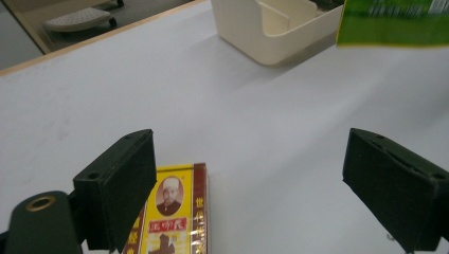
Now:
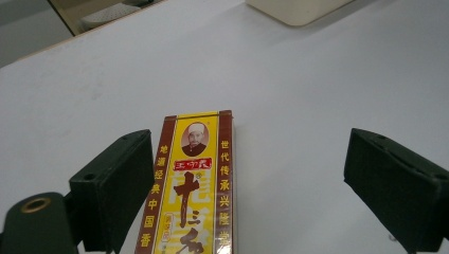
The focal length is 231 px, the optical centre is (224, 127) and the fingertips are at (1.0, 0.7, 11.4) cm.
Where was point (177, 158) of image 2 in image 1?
[152, 218]
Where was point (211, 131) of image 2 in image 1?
[185, 187]
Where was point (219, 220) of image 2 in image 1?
out of view
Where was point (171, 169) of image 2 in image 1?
[145, 231]
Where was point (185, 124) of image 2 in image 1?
[160, 178]
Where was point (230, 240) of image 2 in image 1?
out of view
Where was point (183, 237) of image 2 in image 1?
out of view
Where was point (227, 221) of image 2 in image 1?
out of view
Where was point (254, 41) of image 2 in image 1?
[228, 79]
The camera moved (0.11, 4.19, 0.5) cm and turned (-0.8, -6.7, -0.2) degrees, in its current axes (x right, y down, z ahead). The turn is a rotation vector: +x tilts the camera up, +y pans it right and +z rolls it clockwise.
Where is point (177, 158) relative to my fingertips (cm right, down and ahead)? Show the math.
Match in image 1: (152, 218)
Lens distortion: small
With the camera's turn undone = (152, 218) rotated by (0.8, 6.7, 0.2) degrees = (181, 212)
Disparity in y = 212 − 158 = 54 px
Pixels from centre = 212 − 127 = 85 px
Depth = (focal length × move down − pixels from centre × move ahead) / disparity = (231 × 4.19 − 85 × 0.5) / 54 = (967.89 − 42.5) / 54 = 925.39 / 54 = 17.1 cm
Right of the camera = (x − centre x) × depth / focal length = (177 − 224) × 17.1 / 231 = -3.5 cm
Down from the camera = (y − centre y) × depth / focal length = (158 − 127) × 17.1 / 231 = 2.3 cm
Offset = (right, down, depth) − fingertips = (-3.5, 2.3, 17.1) − (1.0, 0.7, 11.4) = (-4.5, 1.6, 5.7) cm
Is that point where the fingertips would close? no
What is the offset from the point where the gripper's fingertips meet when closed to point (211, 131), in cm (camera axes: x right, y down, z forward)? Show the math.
Match in image 1: (185, 187)
Lens distortion: small
With the camera's turn undone = (185, 187) rotated by (0.8, 6.7, 0.2) degrees = (212, 183)
Disparity in y = 183 − 131 = 52 px
Pixels from centre = 183 − 127 = 56 px
Depth = (focal length × move down − pixels from centre × move ahead) / disparity = (231 × 4.19 − 56 × 0.5) / 52 = (967.89 − 28) / 52 = 939.89 / 52 = 18.1 cm
Right of the camera = (x − centre x) × depth / focal length = (211 − 224) × 18.1 / 231 = -1.0 cm
Down from the camera = (y − centre y) × depth / focal length = (131 − 127) × 18.1 / 231 = 0.3 cm
Offset = (right, down, depth) − fingertips = (-1.0, 0.3, 18.1) − (1.0, 0.7, 11.4) = (-2.0, -0.4, 6.7) cm
Is that point where the fingertips would close? no
